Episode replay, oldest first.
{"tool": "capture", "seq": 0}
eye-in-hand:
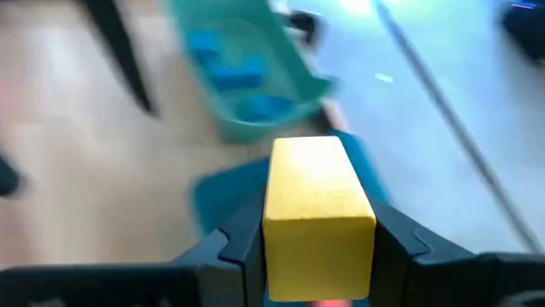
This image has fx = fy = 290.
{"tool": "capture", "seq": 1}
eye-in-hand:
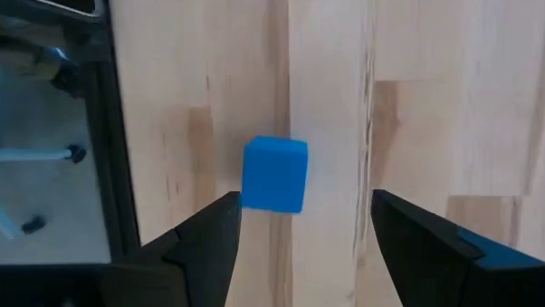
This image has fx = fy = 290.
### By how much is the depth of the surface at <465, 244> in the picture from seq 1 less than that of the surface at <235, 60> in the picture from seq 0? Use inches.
13.2 inches

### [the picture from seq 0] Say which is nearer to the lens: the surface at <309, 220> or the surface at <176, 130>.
the surface at <309, 220>

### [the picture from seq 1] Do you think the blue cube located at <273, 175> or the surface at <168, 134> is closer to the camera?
the blue cube located at <273, 175>

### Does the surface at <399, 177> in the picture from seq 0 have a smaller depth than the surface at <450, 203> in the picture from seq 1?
no

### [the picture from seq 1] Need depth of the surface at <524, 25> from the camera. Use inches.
5.4 inches

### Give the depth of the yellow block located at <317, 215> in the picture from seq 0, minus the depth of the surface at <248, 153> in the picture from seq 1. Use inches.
-2.4 inches

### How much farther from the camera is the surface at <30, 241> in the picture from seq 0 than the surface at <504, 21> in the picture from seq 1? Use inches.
5.4 inches

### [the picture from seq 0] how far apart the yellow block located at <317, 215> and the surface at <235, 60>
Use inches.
14.1 inches

